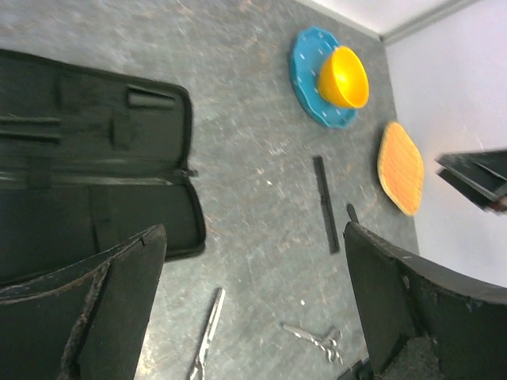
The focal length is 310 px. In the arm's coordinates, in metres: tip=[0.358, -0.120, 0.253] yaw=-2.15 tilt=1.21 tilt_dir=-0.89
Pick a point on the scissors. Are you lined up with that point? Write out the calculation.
Scissors: pixel (204, 348)
Spot straight below the gripper: (116, 246)
Gap right in the picture ≈ 0.116 m
Gap up in the picture ≈ -0.123 m
Picture right, in the arm's axes = (cos(yaw), sin(yaw)) = (cos(-2.15), sin(-2.15)) = (-0.547, -0.837)
Picture up, in the arm's axes = (-sin(yaw), cos(yaw)) = (0.837, -0.547)
Move = gap right × picture right + gap up × picture up = 0.116 × (-0.547, -0.837) + (-0.123) × (0.837, -0.547) = (-0.166, -0.030) m
Target = tip + move = (0.358, -0.120) + (-0.166, -0.030) = (0.192, -0.150) m
Distance to move = √((-0.166)² + (-0.030)²) = 0.169 m
Lined up (within 0.02 m)? 0.169 ≥ 0.02, so no
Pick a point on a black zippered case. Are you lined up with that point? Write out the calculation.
Black zippered case: pixel (96, 140)
Spot straight below the gripper: (116, 246)
Gap right in the picture ≈ -0.035 m
Gap up in the picture ≈ 0.108 m
Picture right, in the arm's axes = (cos(yaw), sin(yaw)) = (cos(-2.15), sin(-2.15)) = (-0.547, -0.837)
Picture up, in the arm's axes = (-sin(yaw), cos(yaw)) = (0.837, -0.547)
Move = gap right × picture right + gap up × picture up = -0.035 × (-0.547, -0.837) + 0.108 × (0.837, -0.547) = (0.110, -0.030) m
Target = tip + move = (0.358, -0.120) + (0.110, -0.030) = (0.468, -0.150) m
Distance to move = √(0.110² + (-0.030)²) = 0.114 m
Lined up (within 0.02 m)? 0.114 ≥ 0.02, so no
